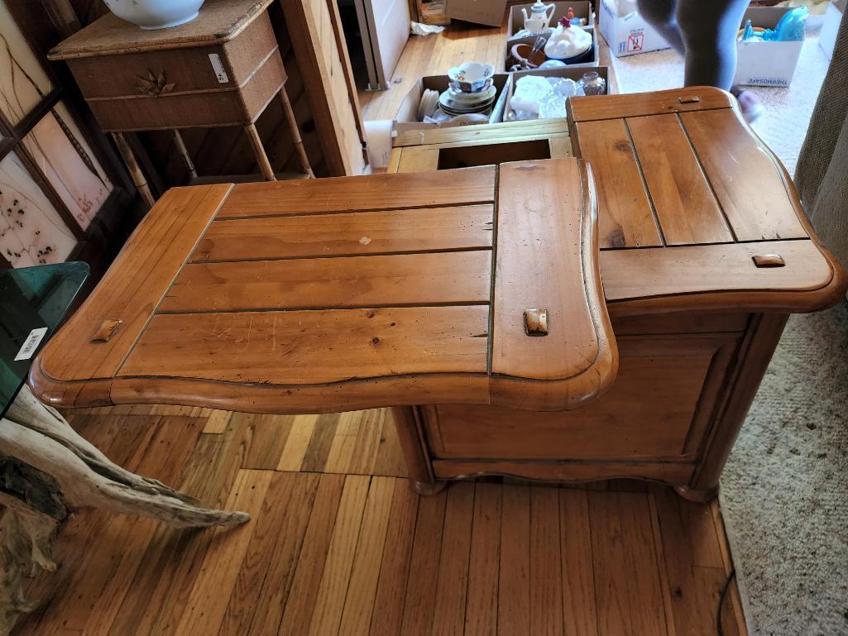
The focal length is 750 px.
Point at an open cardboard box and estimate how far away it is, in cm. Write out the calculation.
Pixel: (441, 86)
Opposite edges: (398, 110), (505, 91)
Size in pixels = sqrt((505 - 398)**2 + (110 - 91)**2) = 109 px
Physical size ~ 32.9 cm
Depth = focal length * physical size / size in pixels = 750 * 32.9 / 109 = 226.4 cm
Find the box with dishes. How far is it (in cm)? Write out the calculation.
Pixel: (454, 98)
Opposite edges: (395, 117), (508, 82)
Size in pixels = sqrt((508 - 395)**2 + (117 - 82)**2) = 118 px
Physical size ~ 34.7 cm
Depth = focal length * physical size / size in pixels = 750 * 34.7 / 118 = 220.6 cm
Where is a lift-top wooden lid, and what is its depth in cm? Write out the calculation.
Pixel: (348, 298)
Opposite edges: (47, 345), (599, 273)
Size in pixels = sqrt((599 - 47)**2 + (345 - 273)**2) = 557 px
Physical size ~ 72.9 cm
Depth = focal length * physical size / size in pixels = 750 * 72.9 / 557 = 98.2 cm
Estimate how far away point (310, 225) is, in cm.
110.8
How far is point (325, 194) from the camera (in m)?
1.158
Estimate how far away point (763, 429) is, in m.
1.469
